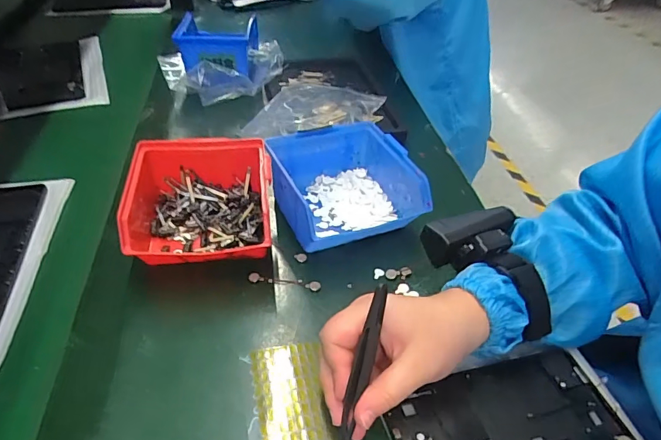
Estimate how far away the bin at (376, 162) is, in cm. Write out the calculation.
Edge pixels: (280, 210), (425, 174)
Actual size ~ 15.0 cm
Apparent size = sqrt((425 - 280)**2 + (210 - 174)**2) = 149 px
Focal length ~ 430 px
Depth = focal length * actual size / apparent size = 430 * 15.0 / 149 = 43.3 cm
